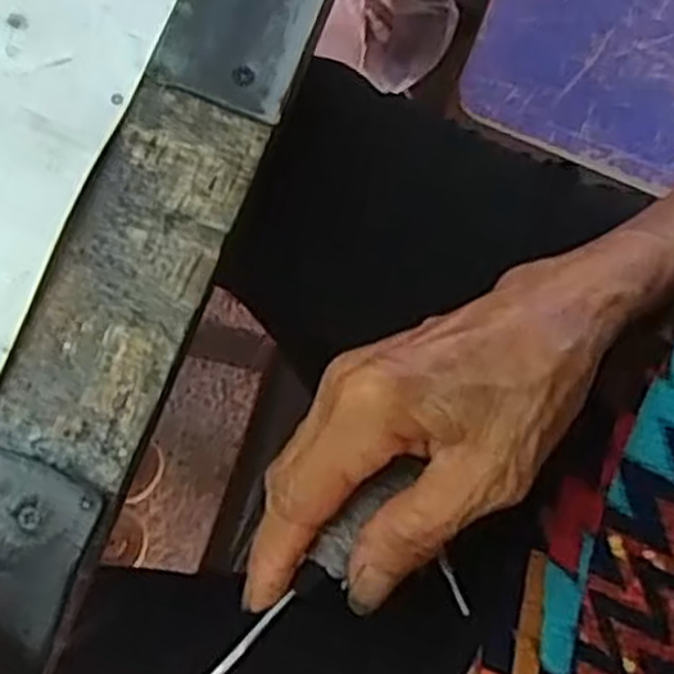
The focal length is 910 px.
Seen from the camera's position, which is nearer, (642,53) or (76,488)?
(76,488)

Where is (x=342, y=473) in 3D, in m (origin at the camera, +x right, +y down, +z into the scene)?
(0.001, 0.039, 0.269)

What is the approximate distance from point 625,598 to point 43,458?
18.5 centimetres

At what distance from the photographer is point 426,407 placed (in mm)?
266

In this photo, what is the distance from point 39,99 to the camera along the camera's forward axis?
12.24 inches

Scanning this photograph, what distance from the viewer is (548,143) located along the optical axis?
96.8 centimetres

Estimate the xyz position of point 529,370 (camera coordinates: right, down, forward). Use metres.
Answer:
(0.054, 0.009, 0.272)

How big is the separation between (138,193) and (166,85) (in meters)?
0.04

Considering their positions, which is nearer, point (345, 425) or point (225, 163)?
point (345, 425)

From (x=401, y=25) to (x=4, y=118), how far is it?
0.81 meters

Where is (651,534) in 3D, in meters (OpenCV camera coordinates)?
(0.095, 0.060, 0.303)

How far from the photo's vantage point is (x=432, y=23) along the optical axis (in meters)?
1.02

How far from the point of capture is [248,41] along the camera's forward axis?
0.33 metres

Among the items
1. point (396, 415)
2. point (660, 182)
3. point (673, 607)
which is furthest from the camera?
point (660, 182)

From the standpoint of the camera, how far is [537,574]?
0.34m

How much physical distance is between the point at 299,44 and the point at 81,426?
159mm

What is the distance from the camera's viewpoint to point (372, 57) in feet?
3.56

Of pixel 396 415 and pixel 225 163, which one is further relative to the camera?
pixel 225 163

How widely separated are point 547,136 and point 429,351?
0.75 metres

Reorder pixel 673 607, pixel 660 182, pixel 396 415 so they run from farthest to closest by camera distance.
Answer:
pixel 660 182, pixel 673 607, pixel 396 415

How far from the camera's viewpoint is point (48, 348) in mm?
295

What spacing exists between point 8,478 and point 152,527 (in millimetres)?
676

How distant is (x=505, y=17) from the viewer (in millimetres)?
996
